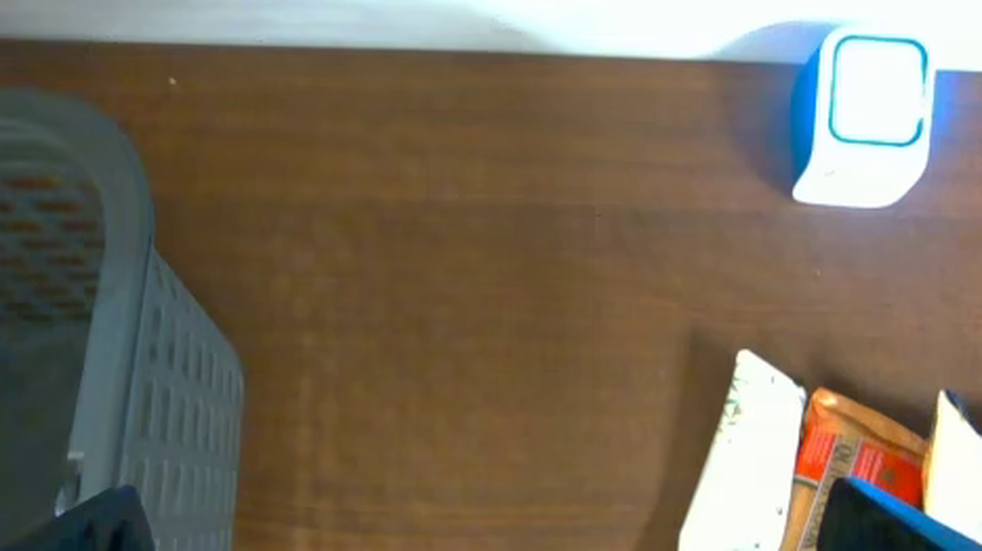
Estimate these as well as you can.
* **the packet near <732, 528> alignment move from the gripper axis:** right by 17 centimetres and down by 29 centimetres
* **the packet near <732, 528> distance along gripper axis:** 28 centimetres
